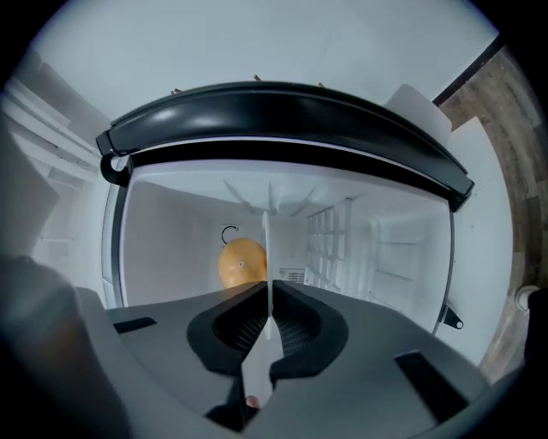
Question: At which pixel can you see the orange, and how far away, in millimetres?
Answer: (241,263), 125 millimeters

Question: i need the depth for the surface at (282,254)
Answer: 283 millimeters

